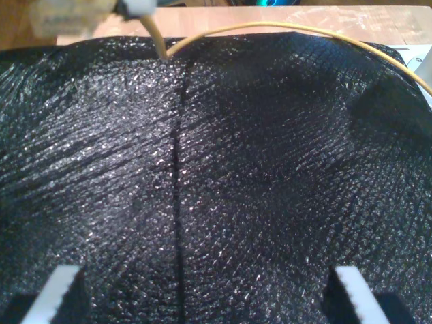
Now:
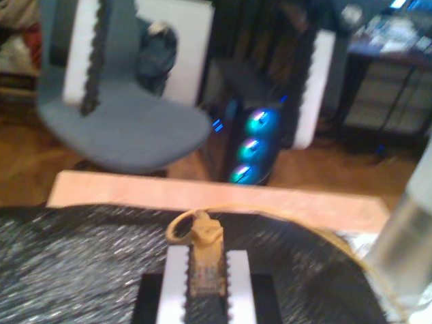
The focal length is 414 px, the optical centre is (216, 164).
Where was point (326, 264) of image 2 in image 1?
[372, 81]
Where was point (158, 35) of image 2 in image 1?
out of view
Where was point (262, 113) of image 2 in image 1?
out of view
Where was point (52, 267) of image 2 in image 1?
[70, 108]
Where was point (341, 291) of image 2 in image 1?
[390, 107]
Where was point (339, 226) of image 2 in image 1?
[386, 39]
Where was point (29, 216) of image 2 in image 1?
[34, 57]
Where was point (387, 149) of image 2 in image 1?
out of view
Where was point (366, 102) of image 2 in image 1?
out of view
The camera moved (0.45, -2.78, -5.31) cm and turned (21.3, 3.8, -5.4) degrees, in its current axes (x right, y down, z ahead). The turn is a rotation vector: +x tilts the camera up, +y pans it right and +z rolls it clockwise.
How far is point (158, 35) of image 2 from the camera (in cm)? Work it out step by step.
In image 1: out of view, so can't triangulate
Depth ≈ 170.4 cm
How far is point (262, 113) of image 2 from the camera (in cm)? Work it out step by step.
In image 1: out of view, so can't triangulate
Depth ≈ 167.4 cm
